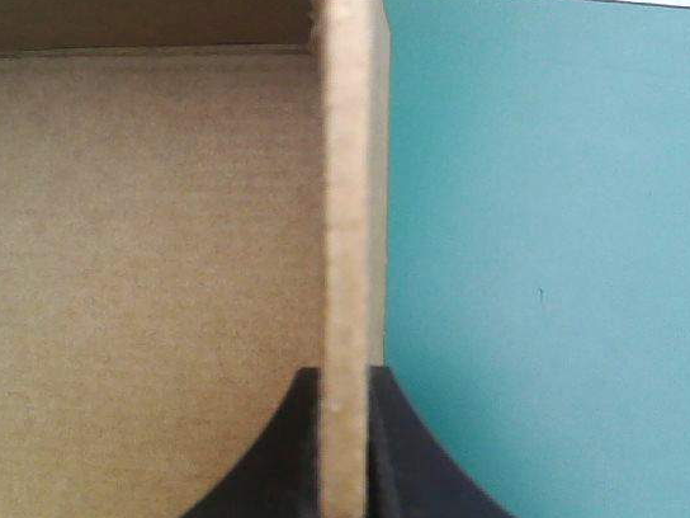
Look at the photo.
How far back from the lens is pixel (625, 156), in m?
0.394
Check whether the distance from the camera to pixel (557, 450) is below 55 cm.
yes
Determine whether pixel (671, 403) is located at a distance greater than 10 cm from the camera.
yes
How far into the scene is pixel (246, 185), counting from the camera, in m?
0.169
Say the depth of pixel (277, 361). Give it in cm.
17.4
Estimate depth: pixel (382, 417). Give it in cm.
9.7
